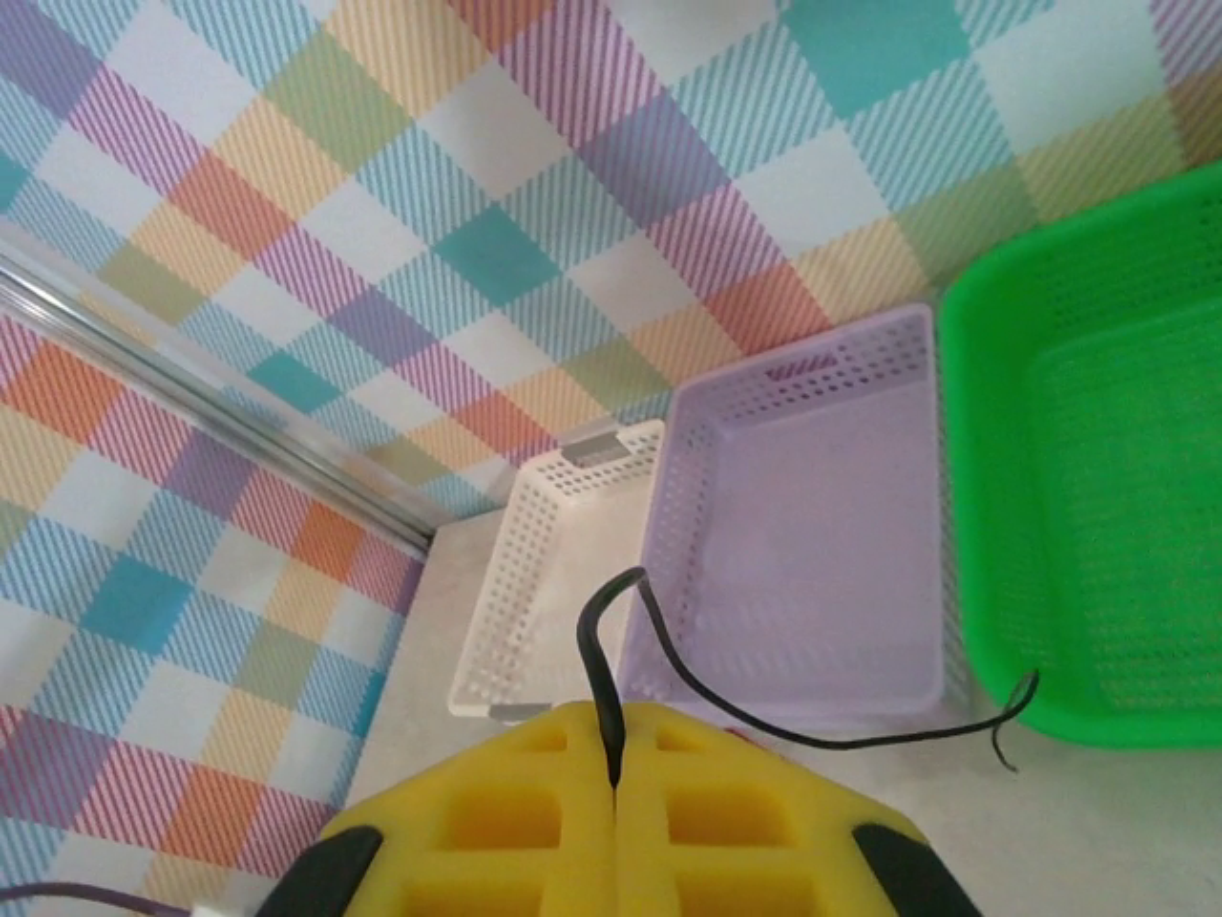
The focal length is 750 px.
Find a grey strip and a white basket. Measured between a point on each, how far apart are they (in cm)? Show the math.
Grey strip: pixel (52, 310), depth ~ 80.6 cm
White basket: pixel (569, 533), depth ~ 87.2 cm
Offset across the image ~ 61.2 cm
Depth offset = 87.2 - 80.6 = 6.6 cm
Total distance = sqrt(offset across the image**2 + depth offset**2) = sqrt(61.2**2 + 6.6**2) = 61.6 cm
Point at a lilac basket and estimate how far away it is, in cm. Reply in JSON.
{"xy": [795, 514], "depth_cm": 68.0}
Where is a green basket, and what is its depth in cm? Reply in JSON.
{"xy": [1079, 335], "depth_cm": 58.7}
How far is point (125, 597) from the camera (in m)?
0.808
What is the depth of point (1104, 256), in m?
0.543
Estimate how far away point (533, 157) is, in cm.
58.3
